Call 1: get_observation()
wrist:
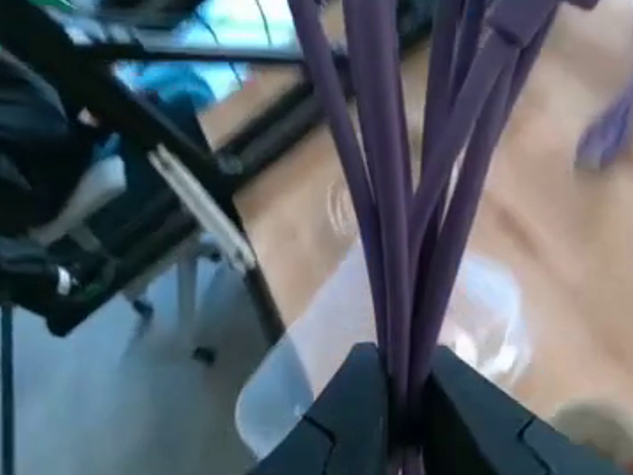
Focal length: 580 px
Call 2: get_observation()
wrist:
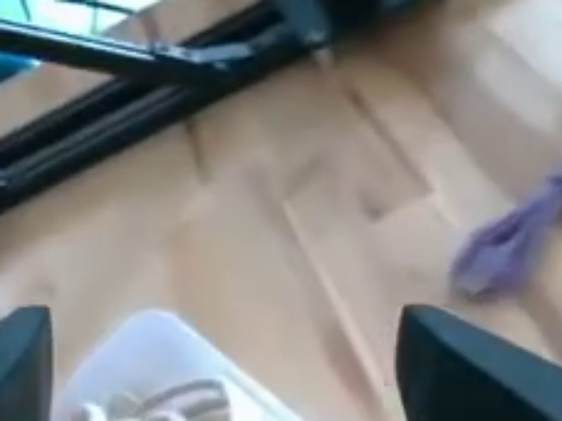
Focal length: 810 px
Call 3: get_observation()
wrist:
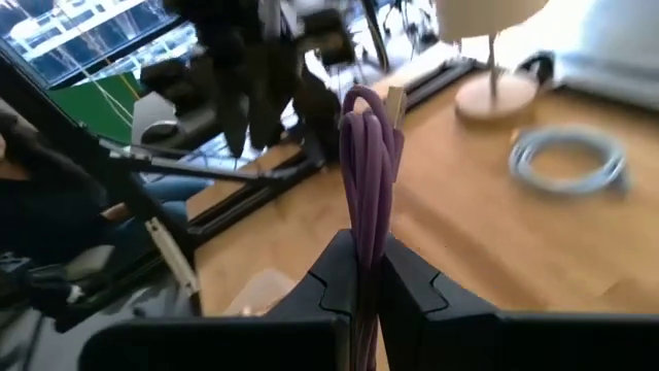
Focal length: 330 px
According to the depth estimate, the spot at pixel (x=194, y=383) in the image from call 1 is 1.805 meters from the camera.
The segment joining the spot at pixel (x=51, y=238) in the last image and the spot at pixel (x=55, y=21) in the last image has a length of 2.863 meters.
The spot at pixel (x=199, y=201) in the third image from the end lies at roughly 0.623 meters from the camera.
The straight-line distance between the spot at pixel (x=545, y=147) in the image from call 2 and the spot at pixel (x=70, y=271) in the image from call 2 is 0.332 meters.
